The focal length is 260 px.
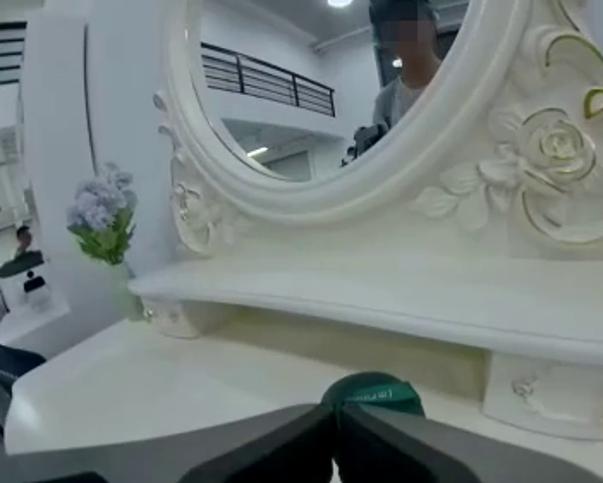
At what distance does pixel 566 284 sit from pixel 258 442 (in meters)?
0.220

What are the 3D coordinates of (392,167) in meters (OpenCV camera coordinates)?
(0.085, -0.073, 0.237)

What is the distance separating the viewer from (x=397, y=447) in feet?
0.189

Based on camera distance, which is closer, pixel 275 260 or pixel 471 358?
pixel 471 358

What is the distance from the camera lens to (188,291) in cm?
33.0

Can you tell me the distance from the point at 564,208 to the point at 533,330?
0.448 feet

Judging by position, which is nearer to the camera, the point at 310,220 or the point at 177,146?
the point at 310,220

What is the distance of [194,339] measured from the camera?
1.268ft

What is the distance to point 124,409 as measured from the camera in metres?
0.247

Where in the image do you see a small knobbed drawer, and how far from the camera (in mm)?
[578, 399], 83 mm

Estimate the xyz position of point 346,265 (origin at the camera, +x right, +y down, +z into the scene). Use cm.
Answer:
(5.0, 2.7, 28.7)

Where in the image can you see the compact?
(371, 396)

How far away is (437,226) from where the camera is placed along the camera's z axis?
0.771 ft

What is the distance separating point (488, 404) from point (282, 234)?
303mm

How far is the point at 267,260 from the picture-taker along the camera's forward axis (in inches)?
15.08

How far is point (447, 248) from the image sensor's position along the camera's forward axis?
0.232 meters

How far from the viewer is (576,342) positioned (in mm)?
79

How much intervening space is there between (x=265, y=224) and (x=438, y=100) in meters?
0.263

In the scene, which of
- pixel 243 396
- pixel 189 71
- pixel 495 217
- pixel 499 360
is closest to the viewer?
pixel 499 360
